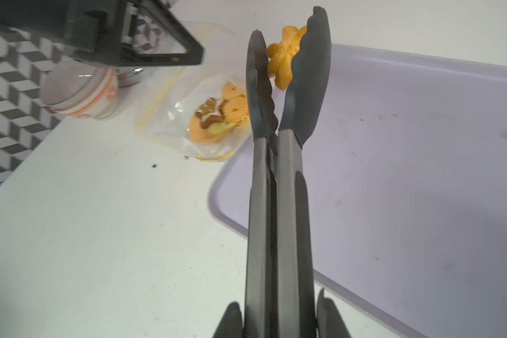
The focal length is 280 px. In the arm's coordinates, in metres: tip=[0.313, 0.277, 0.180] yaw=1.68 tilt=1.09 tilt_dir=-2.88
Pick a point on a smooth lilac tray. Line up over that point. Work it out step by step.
Smooth lilac tray: at (473, 168)
Spot straight below the gripper: (257, 314)
Gap right in the image ≈ 0.161 m
Gap up in the image ≈ 0.128 m
Image right, in the arm's axes = (cos(yaw), sin(yaw)) = (cos(1.68), sin(1.68)) = (-0.109, 0.994)
Image up, in the arm's axes = (-sin(yaw), cos(yaw)) = (-0.994, -0.109)
Move = gap right × image right + gap up × image up = 0.161 × (-0.109, 0.994) + 0.128 × (-0.994, -0.109) = (-0.145, 0.146) m
New position = tip + move = (0.313, 0.277) + (-0.145, 0.146) = (0.168, 0.423) m
Distance to move = √((-0.145)² + 0.146²) = 0.206 m
Lined up to begin with (within 0.02 m)? 0.206 ≥ 0.02, so no
